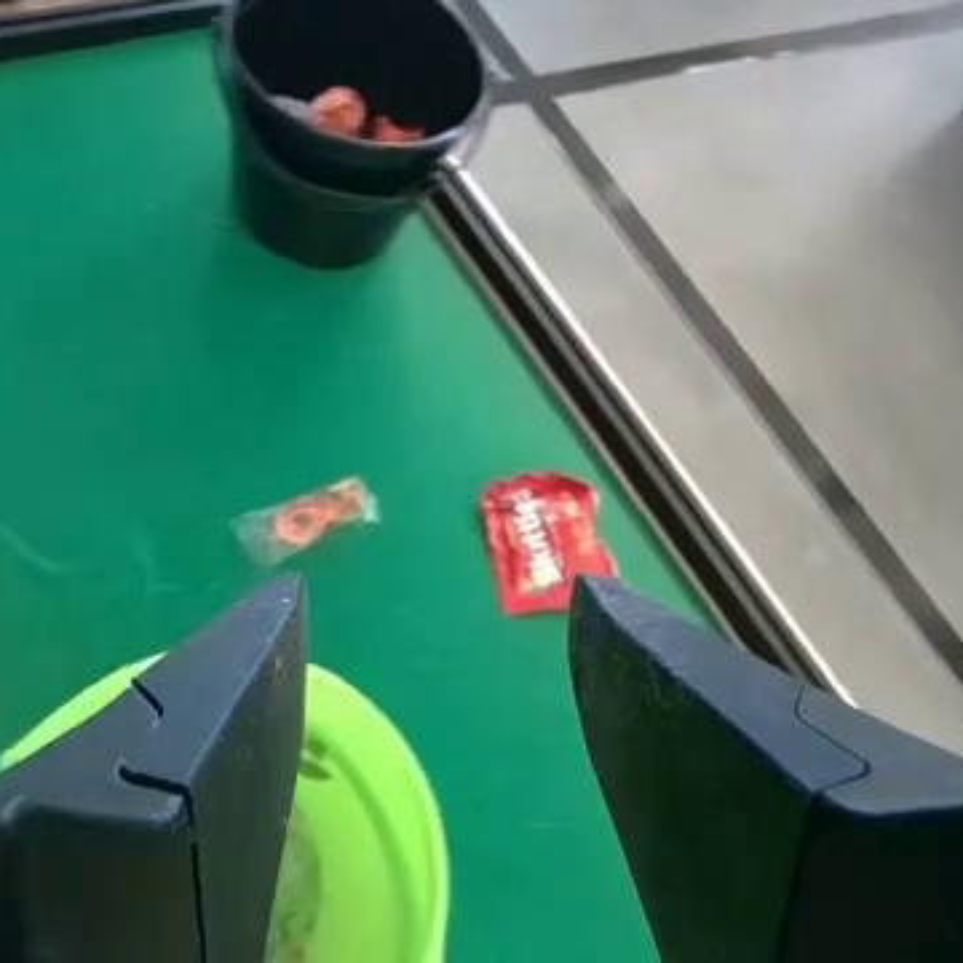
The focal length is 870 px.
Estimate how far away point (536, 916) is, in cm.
40.0
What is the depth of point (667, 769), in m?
0.079
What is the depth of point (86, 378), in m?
0.462
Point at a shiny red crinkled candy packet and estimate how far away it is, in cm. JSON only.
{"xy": [539, 506], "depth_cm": 48.8}
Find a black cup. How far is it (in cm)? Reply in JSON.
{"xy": [391, 49], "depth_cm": 52.5}
